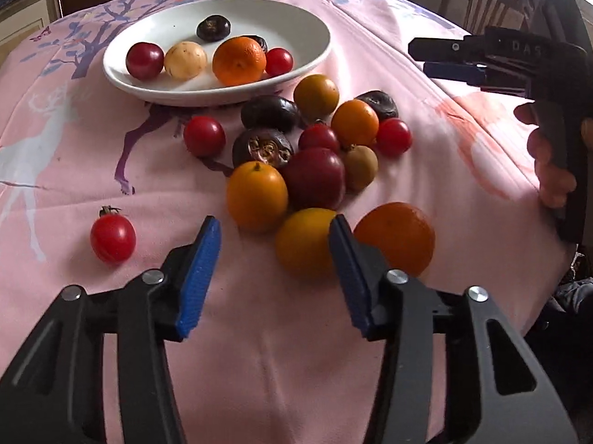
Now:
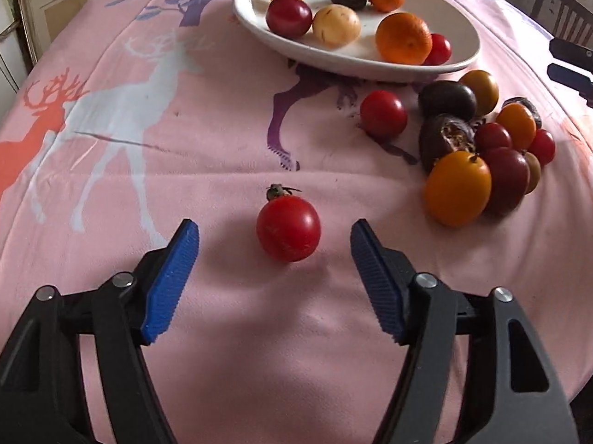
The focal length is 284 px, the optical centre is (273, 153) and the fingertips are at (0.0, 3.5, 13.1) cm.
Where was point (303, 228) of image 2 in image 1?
[117, 239]
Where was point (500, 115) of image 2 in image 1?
[335, 115]
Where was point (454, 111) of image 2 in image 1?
[268, 123]
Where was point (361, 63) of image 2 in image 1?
[191, 94]
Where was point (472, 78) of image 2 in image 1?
[303, 85]
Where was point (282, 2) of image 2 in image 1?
[137, 49]
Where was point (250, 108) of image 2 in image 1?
[109, 147]
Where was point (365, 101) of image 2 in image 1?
[186, 128]
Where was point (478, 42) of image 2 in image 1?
[326, 47]
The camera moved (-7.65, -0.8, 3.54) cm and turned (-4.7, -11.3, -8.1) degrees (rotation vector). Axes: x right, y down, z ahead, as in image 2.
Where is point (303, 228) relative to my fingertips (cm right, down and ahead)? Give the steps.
Same point in image 1: (117, 239)
Lens distortion: too large to triangulate
Depth ≈ 11.6 cm
Right of the camera = (x - centre x) * depth / focal length = (303 - 273) * 11.6 / 284 = 1.2 cm
Down from the camera = (y - centre y) * depth / focal length = (228 - 153) * 11.6 / 284 = 3.1 cm
Offset = (right, down, depth) - fingertips = (1.2, 3.1, 11.6) - (0.0, 3.5, 13.1) = (1.2, -0.4, -1.5) cm
Is that point where the fingertips would close? yes
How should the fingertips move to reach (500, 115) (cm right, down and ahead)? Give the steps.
Same point in image 1: (335, 115)
Lens distortion: too large to triangulate
Depth ≈ 15.6 cm
Right of the camera ≈ 16.4 cm
Down from the camera ≈ -2.8 cm
Offset = (right, down, depth) - fingertips = (16.4, -2.8, 15.6) - (0.0, 3.5, 13.1) = (16.4, -6.3, 2.5) cm
Is that point where the fingertips would close? no
